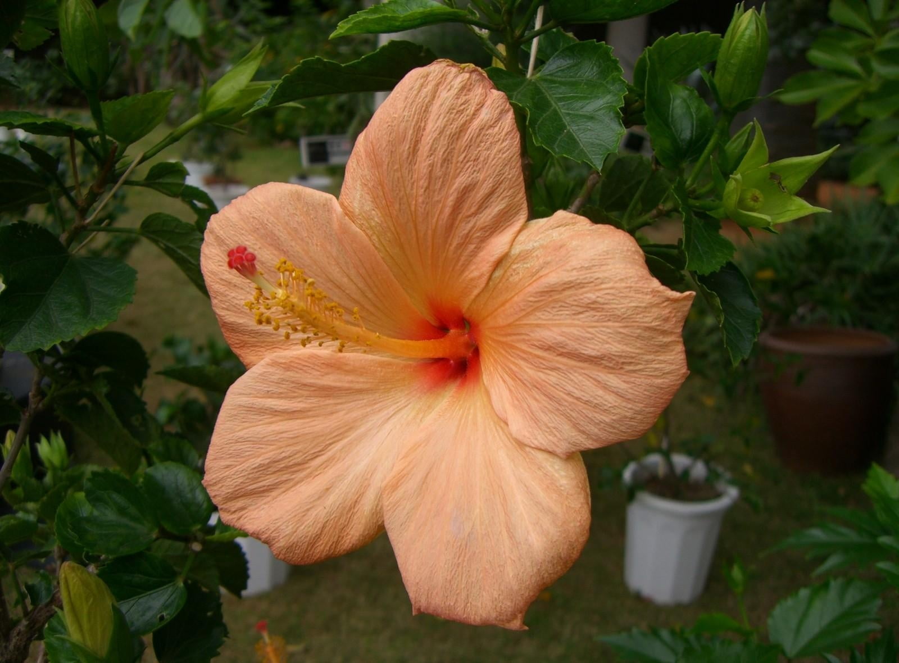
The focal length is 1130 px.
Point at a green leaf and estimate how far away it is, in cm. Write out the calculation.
Location: (348, 73)
Endpoints: (251, 109), (432, 54)
Size in the image = √((432 − 251)² + (109 − 54)²) = 189 px
Actual size ≈ 5.8 cm
Distance = focal length × actual size / size in the image = 1130 × 5.8 / 189 = 34.7 cm
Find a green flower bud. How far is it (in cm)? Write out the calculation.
Location: (86, 608)
Endpoints: (71, 562), (103, 658)
Size in the image = √((103 − 71)² + (658 − 562)²) = 101 px
Actual size ≈ 2.9 cm
Distance = focal length × actual size / size in the image = 1130 × 2.9 / 101 = 32.4 cm
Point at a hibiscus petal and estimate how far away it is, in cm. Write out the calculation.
Location: (439, 184)
Endpoints: (435, 321), (443, 60)
Size in the image = √((443 − 435)² + (321 − 60)²) = 261 px
Actual size ≈ 7.2 cm
Distance = focal length × actual size / size in the image = 1130 × 7.2 / 261 = 31.2 cm
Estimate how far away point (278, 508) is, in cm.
31.7
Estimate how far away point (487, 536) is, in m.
0.30
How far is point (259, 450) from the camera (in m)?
0.32
